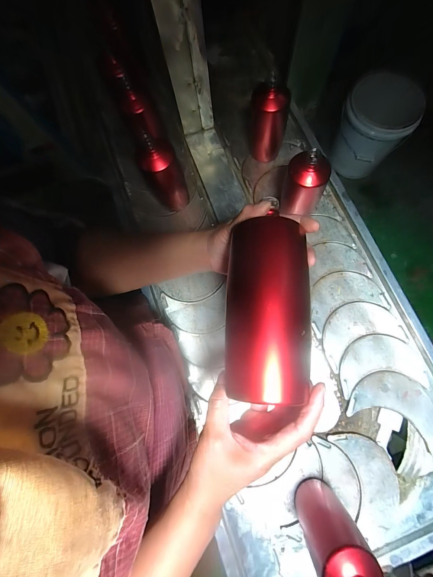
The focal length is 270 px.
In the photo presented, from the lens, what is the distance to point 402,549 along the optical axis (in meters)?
0.49

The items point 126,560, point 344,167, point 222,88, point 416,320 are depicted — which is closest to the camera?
point 126,560

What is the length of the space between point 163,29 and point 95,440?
0.62 metres

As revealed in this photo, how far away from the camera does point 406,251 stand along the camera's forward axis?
137.1cm

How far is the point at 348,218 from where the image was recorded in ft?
2.01

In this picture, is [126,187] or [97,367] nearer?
[97,367]

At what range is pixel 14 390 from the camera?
7.04 inches

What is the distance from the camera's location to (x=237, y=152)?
66.4 cm

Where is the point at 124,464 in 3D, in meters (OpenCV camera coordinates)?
(-0.076, 0.146, 0.242)

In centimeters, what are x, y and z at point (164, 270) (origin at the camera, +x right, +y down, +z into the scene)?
(-6.9, -2.7, 36.7)

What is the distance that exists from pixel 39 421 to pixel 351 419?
55.4cm

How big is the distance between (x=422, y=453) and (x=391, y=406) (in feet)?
0.32

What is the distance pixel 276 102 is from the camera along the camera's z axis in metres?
0.49

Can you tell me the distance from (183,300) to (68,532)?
1.565ft

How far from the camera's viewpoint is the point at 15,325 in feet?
0.61

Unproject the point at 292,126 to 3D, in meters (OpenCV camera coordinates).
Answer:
(0.200, -0.424, 0.652)

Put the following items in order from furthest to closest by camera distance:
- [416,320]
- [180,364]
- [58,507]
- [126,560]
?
[416,320], [180,364], [126,560], [58,507]

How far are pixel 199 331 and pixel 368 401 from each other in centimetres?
38.0

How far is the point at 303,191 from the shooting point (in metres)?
0.48

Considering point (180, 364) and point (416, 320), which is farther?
point (416, 320)

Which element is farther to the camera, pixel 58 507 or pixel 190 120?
pixel 190 120

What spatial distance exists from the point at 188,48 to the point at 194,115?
167mm

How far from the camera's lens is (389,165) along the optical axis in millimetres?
1188
